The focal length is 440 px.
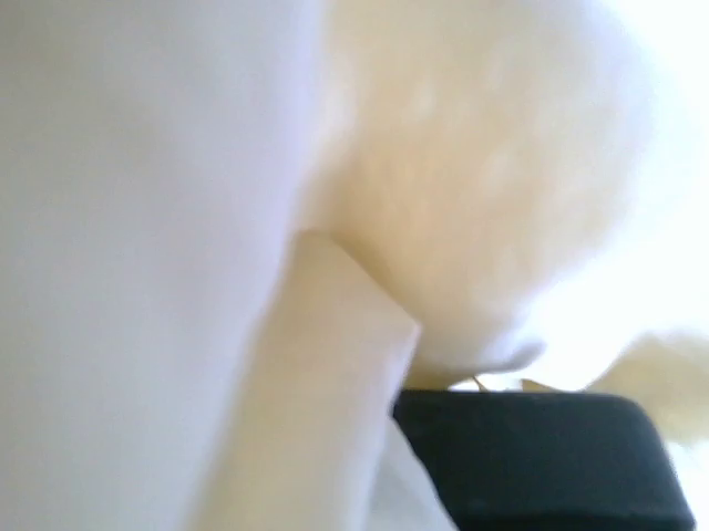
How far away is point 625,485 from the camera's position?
0.03 meters

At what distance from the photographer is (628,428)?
0.105ft

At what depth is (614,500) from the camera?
2.9cm

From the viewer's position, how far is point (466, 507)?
0.03 m

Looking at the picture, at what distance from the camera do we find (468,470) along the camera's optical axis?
0.100ft

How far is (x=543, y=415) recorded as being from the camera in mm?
34

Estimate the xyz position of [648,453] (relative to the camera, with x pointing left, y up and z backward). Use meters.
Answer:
(-0.021, -0.014, -0.031)

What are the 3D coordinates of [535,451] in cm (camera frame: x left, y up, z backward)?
(-1.3, -1.4, -3.1)

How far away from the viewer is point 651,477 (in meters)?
0.03

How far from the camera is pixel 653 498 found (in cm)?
3.0

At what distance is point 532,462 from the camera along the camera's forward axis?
0.03 metres
